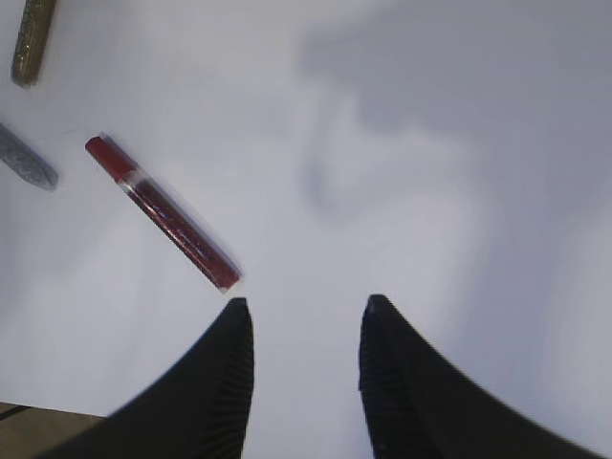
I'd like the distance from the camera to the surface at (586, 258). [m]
0.243 metres
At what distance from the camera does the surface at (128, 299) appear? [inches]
13.0 inches
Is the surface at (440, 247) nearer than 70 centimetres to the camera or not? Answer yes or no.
yes
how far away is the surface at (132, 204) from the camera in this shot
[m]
0.315 metres
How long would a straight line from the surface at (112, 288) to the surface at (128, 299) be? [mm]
15 millimetres
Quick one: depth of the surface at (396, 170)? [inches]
10.3 inches
